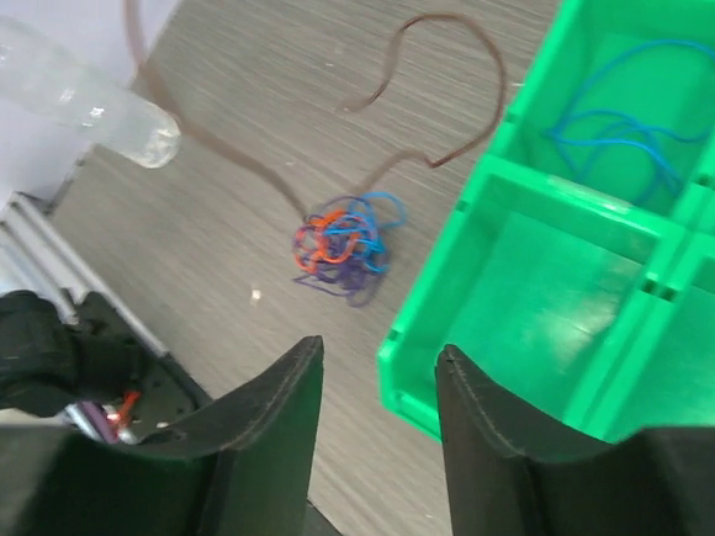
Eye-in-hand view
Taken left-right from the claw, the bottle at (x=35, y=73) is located 11.2 inches to the left.
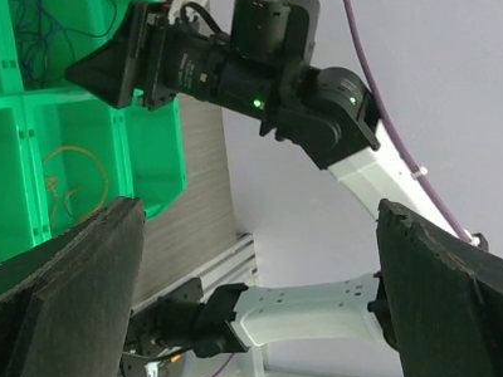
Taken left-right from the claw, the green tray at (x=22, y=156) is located 8.4 inches to the left.
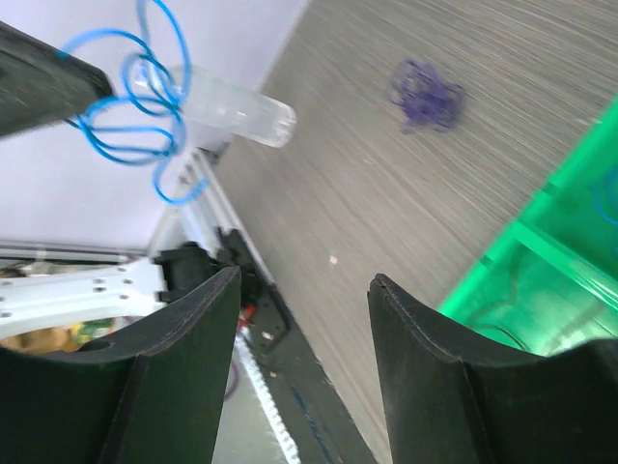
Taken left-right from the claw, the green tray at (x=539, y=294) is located 7.5 inches to the right.
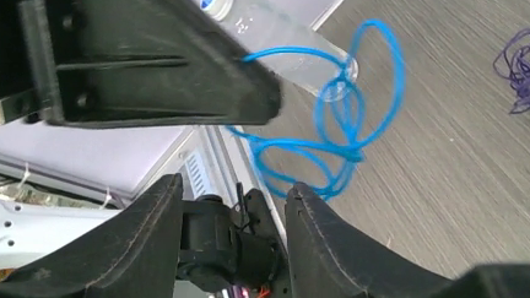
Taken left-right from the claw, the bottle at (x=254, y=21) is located 0.6 inches to the right.
